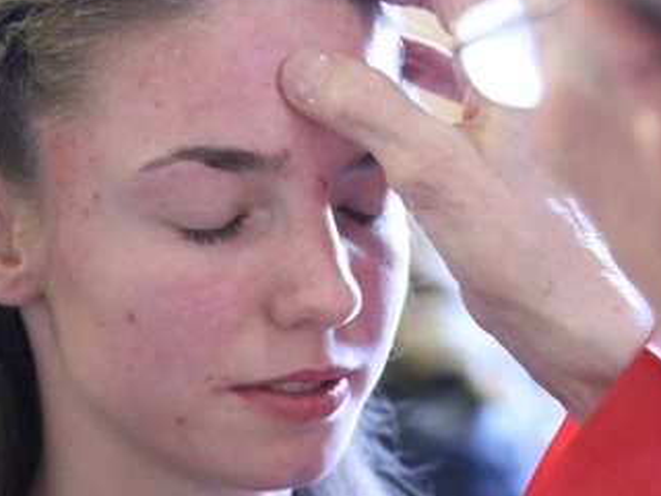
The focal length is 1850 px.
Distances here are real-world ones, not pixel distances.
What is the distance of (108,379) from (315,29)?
0.32m

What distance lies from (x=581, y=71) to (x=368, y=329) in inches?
27.1

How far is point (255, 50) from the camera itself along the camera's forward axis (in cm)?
146

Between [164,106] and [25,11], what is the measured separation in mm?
184

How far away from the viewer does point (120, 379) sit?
4.74ft

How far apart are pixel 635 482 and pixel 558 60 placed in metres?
0.54

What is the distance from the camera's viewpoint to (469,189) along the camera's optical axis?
1.36m

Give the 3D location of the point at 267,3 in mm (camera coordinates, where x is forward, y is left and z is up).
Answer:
(1494, 51, 198)

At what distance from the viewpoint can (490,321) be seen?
1402mm

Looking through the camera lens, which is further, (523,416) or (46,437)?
(523,416)

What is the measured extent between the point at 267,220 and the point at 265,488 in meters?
0.21

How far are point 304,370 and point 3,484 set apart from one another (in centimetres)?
34

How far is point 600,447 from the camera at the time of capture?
51.6 inches

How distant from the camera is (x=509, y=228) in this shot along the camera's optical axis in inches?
53.8

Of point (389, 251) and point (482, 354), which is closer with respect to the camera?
point (389, 251)

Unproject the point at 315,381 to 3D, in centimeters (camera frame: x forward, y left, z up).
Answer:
(144, 1, -10)

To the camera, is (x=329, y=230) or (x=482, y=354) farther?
(x=482, y=354)

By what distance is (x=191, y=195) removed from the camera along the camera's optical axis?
4.64 feet

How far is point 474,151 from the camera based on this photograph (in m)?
1.37

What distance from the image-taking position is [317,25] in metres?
1.50

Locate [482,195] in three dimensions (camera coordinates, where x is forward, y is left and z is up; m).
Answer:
(1.36, -0.11, 0.04)
